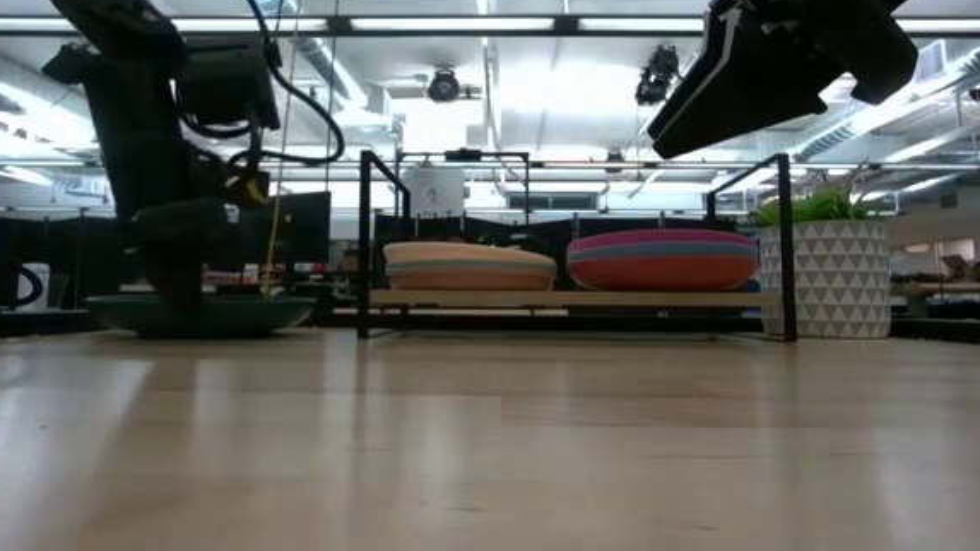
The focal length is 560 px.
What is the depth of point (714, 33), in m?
0.316
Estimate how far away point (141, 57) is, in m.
0.457
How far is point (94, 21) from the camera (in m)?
0.408
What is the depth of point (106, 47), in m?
0.431
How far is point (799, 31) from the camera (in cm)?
20.3
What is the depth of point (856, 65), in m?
0.203
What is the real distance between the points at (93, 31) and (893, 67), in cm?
49.4
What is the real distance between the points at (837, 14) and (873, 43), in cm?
1.7
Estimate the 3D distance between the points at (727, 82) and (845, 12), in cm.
7.2
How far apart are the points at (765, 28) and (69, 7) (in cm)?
46.0
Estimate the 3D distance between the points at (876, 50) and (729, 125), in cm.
7.9
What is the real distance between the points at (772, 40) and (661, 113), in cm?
9.6
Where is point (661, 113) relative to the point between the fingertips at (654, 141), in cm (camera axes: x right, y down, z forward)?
0.8, -1.9, 1.3
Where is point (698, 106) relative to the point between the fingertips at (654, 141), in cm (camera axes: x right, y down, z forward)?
1.0, -0.9, -4.3
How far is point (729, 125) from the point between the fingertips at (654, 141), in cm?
5.1
